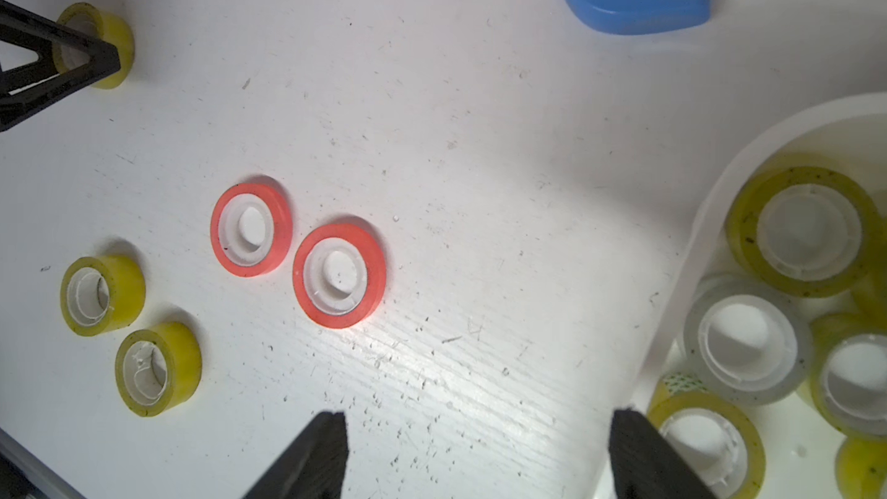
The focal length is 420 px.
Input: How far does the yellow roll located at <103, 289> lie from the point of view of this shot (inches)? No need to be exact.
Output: About 11 inches.
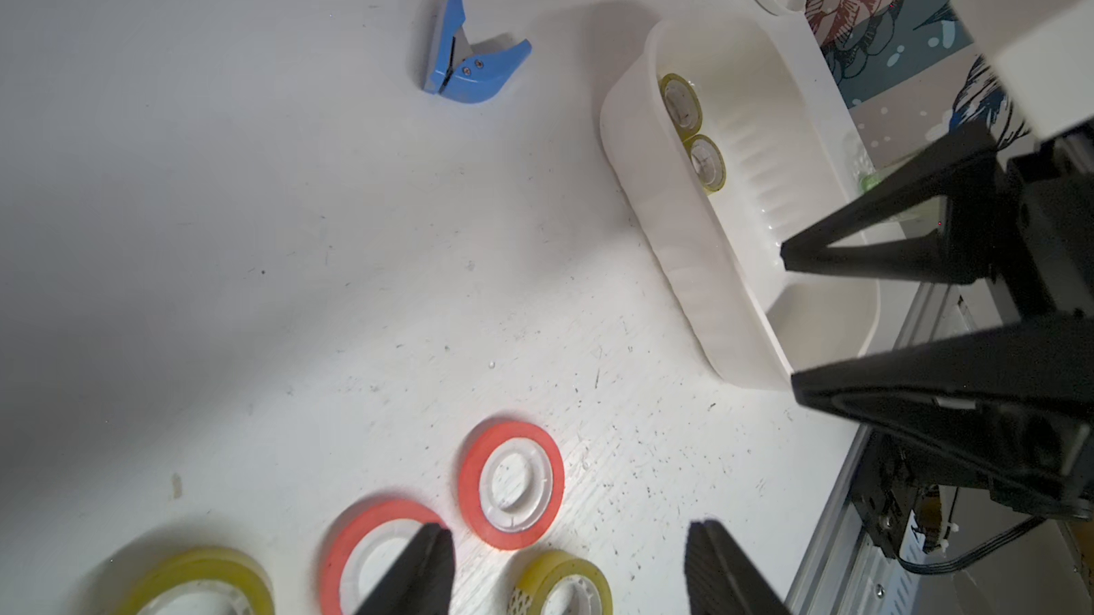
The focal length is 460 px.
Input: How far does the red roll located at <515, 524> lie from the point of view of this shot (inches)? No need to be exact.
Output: About 9 inches.
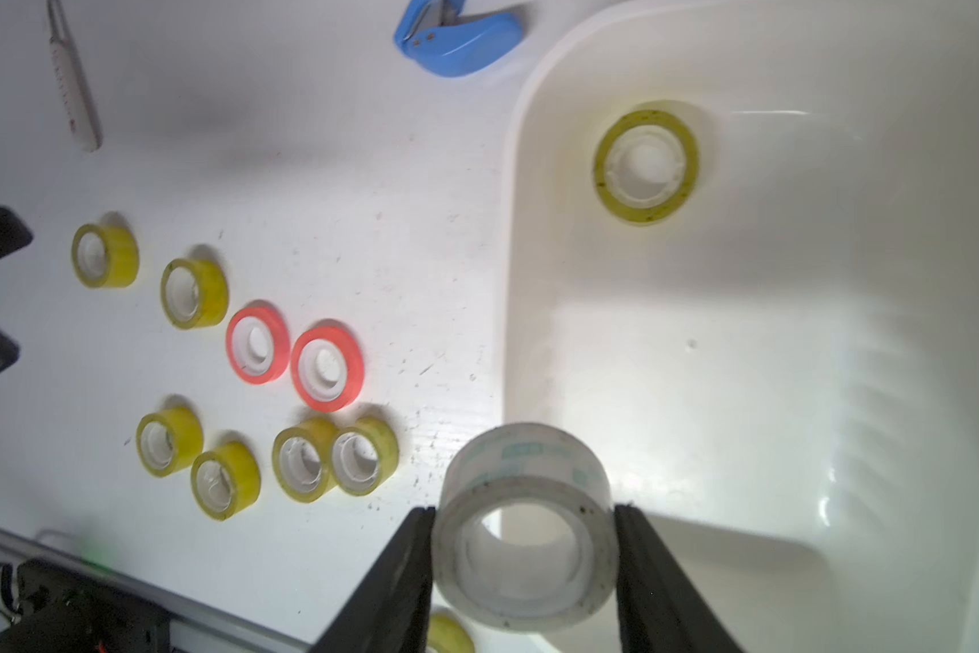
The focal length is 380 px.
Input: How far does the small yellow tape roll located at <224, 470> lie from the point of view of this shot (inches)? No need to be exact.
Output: About 11 inches.
